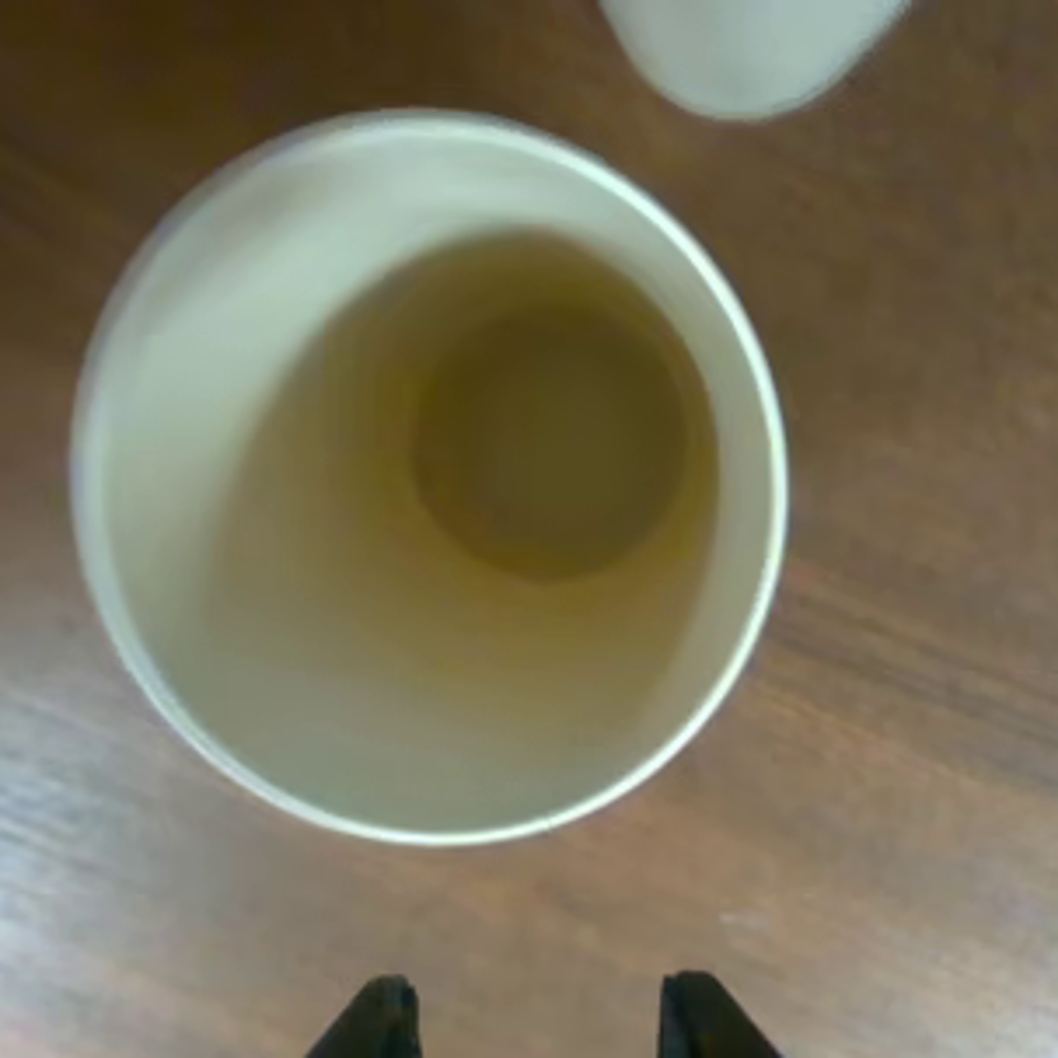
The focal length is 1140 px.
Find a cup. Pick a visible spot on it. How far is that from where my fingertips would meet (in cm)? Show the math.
Where the fingertips would meet: at (539, 1031), depth ≈ 9.5 cm
Cup: at (434, 466), depth ≈ 30.6 cm
Ahead = object depth − fingertip depth = 30.6 − 9.5 = 21.1 cm
Right of the fingertips ≈ -3.0 cm
Down from the fingertips ≈ -7.8 cm
Distance = √(ahead² + right² + down²) = √(21.1² + (-3.0)² + (-7.8)²) = 22.7 cm
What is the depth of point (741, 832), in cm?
32.3
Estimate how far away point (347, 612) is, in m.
0.217
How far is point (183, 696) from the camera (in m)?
0.157
